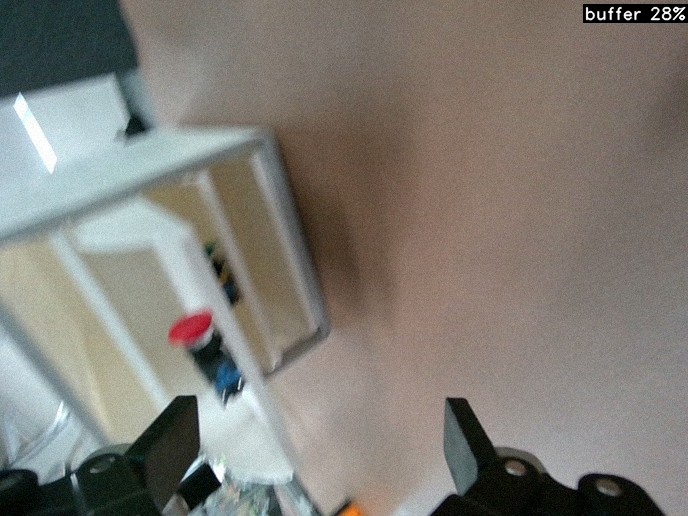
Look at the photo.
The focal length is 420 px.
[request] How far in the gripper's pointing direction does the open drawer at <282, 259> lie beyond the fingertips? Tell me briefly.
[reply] Roughly 36.6 cm ahead of the tips.
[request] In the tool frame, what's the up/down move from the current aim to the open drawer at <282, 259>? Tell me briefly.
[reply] Target offset 3.4 cm up.
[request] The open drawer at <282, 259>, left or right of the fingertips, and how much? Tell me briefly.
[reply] Estimate: 7.2 cm to the left.
